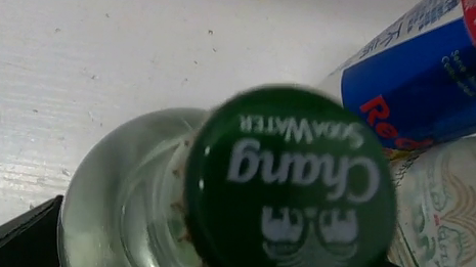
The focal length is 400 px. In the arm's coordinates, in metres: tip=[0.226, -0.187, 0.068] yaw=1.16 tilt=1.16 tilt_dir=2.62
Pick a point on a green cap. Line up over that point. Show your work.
Green cap: pixel (288, 196)
Spot straight below the gripper: (167, 210)
Offset right in the picture ~ -0.006 m (as if seen from straight overhead; perspective puts the point's pixel right of the landing spot)
Offset up in the picture ~ -0.012 m (as if seen from straight overhead; perspective puts the point's pixel above the landing spot)
Picture right, in the arm's axes = (cos(yaw), sin(yaw)) = (cos(1.16), sin(1.16)) = (0.399, 0.917)
Picture up, in the arm's axes = (-sin(yaw), cos(yaw)) = (-0.917, 0.399)
Move = offset right * picture right + offset up * picture up = -0.006 * (0.399, 0.917) + (-0.012) * (-0.917, 0.399) = (0.009, -0.010) m
New position = tip + move = (0.226, -0.187) + (0.009, -0.010) = (0.235, -0.197) m
Length of the move = sqrt(0.009**2 + (-0.010)**2) = 0.013 m
Already lined up (within 0.02 m)? 0.013 < 0.02, so yes
